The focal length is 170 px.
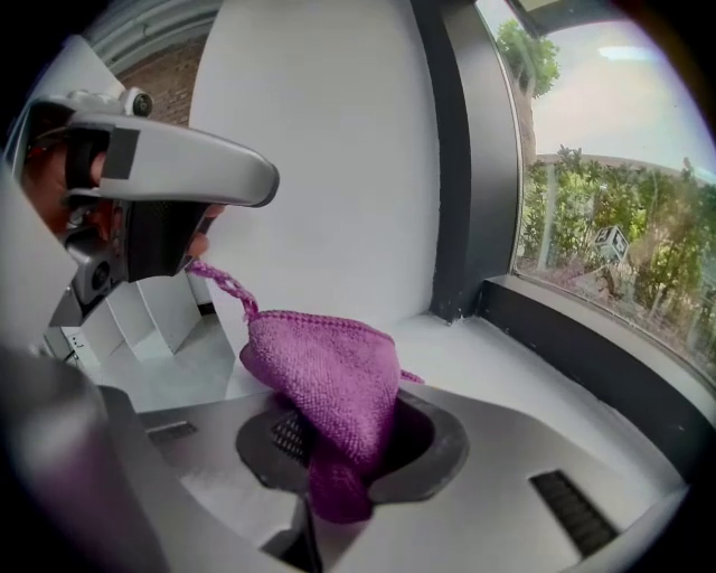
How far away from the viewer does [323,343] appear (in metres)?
0.081

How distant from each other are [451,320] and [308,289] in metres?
0.171

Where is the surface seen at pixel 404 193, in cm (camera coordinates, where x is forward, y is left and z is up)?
(15.7, -4.9, 10.3)

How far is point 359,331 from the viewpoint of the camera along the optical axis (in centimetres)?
9.3

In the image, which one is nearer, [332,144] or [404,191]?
[332,144]

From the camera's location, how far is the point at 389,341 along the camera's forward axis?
0.323 ft

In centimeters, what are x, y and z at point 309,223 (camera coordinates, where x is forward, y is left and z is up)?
(14.3, 4.3, 6.2)

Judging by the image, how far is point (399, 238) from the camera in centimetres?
17.6

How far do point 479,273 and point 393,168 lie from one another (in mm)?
151

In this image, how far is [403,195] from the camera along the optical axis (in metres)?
0.158

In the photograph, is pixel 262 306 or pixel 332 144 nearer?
pixel 332 144

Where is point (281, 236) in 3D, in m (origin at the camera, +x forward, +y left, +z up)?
(0.140, 0.067, 0.049)

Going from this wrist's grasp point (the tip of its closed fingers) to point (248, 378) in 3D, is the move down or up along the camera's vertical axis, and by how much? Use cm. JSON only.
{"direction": "down", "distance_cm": 3.0}

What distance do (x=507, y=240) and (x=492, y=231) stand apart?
0.145 feet

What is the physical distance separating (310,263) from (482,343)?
20.0 cm

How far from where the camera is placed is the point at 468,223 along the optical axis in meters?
0.144

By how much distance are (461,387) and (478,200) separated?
17.6 cm

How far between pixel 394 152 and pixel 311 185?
90 mm

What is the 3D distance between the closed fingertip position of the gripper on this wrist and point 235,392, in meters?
0.111

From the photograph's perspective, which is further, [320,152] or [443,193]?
[443,193]

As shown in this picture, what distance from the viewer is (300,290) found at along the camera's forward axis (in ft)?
0.537

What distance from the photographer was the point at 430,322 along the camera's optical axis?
20.3 centimetres

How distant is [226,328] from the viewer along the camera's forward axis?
14.6 cm

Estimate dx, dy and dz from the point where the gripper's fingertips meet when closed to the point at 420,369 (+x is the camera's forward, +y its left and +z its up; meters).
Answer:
(0.035, -0.065, -0.018)

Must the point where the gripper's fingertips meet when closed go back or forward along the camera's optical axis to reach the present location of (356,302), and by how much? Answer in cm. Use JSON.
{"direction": "forward", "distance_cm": 8.2}
